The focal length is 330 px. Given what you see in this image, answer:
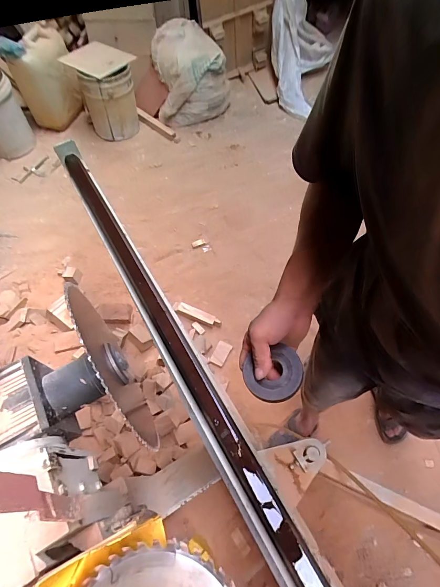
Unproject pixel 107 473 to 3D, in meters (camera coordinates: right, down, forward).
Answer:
(-0.358, 0.576, 1.040)

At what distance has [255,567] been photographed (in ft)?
2.718

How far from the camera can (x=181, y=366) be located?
0.641m

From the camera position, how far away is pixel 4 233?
1.577m

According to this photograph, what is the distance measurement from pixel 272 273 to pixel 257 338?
1.138 m

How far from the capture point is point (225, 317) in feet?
4.737

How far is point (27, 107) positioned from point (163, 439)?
1.989 metres

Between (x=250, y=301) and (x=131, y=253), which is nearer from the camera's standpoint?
(x=131, y=253)

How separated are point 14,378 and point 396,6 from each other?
64.5cm

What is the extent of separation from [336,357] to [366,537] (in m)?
0.876

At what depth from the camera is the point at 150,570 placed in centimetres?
41.8

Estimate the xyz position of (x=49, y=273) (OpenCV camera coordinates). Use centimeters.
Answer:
(-78.9, -9.1, 150.9)

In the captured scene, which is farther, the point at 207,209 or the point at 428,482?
the point at 207,209

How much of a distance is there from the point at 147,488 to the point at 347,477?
1.582 ft

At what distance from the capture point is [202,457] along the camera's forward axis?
2.939 ft

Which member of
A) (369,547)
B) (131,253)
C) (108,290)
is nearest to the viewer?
(131,253)

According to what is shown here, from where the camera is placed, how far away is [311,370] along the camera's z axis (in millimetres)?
814

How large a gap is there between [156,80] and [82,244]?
2.977 feet

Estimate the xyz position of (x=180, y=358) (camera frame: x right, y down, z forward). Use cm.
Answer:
(-7.8, 12.8, 64.1)

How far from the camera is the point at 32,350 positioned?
129.1cm

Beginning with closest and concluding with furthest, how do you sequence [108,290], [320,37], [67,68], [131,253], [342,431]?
1. [131,253]
2. [342,431]
3. [108,290]
4. [67,68]
5. [320,37]

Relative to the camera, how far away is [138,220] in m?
1.610

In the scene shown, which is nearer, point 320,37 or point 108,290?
point 108,290
